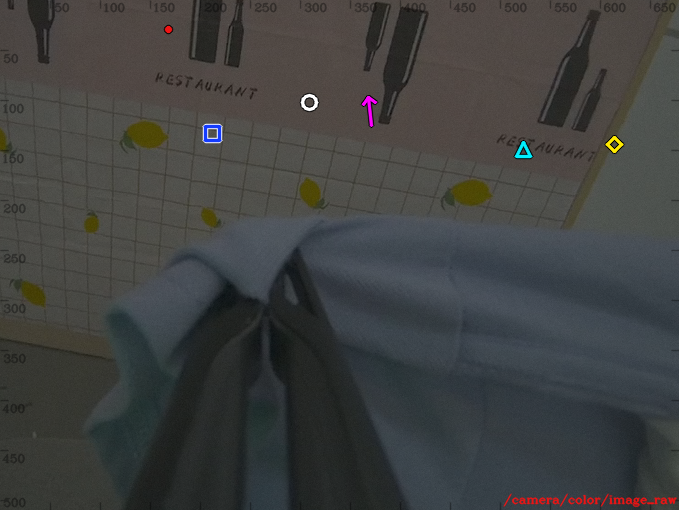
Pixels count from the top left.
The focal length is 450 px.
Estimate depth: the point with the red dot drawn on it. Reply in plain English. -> 65.4 cm, roughly.
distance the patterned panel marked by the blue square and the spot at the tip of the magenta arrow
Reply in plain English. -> Just about 27.4 cm.
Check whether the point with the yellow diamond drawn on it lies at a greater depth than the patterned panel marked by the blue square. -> yes
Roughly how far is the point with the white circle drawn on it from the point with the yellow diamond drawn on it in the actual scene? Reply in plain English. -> Around 57.0 cm, point to point.
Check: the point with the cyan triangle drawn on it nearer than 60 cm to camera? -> no
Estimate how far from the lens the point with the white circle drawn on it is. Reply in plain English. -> I'd estimate 74.5 cm.
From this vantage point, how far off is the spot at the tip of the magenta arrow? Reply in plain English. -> 75.5 cm from the camera.
